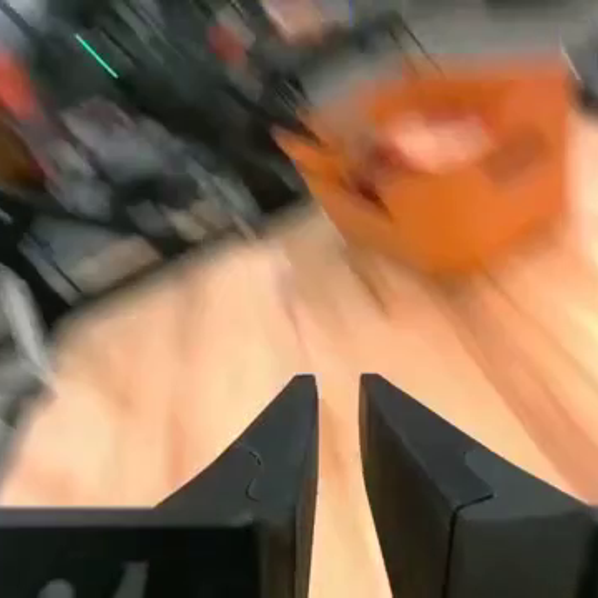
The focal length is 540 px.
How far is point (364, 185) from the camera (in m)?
0.481
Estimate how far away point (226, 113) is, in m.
0.453
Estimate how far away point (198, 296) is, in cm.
66.1
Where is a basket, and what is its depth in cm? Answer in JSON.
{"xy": [441, 218], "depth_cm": 41.8}
